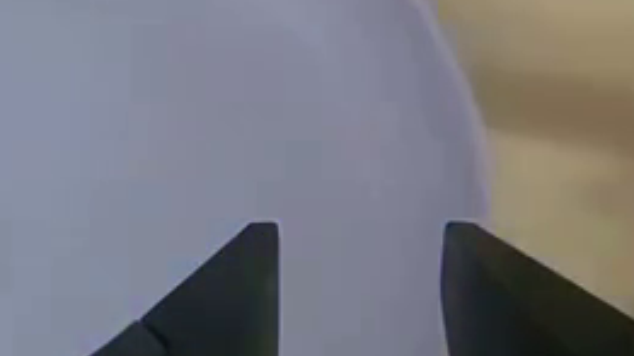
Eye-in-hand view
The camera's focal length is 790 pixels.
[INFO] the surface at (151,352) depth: 3 in.
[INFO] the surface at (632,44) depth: 9 in.
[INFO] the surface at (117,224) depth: 8 in.
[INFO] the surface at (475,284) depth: 4 in.
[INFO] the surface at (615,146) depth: 9 in.
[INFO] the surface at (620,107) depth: 9 in.
